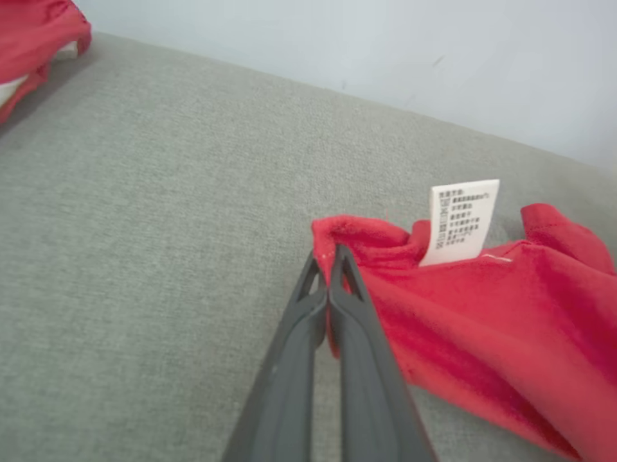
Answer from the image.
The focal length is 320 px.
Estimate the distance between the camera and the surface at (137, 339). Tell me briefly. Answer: Maybe 12.5 centimetres.
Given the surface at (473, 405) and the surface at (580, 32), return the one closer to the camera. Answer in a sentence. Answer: The surface at (473, 405) is nearer.
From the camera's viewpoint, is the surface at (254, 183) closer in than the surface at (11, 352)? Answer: no
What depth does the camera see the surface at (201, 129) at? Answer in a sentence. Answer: The surface at (201, 129) sits about 20.5 centimetres away.
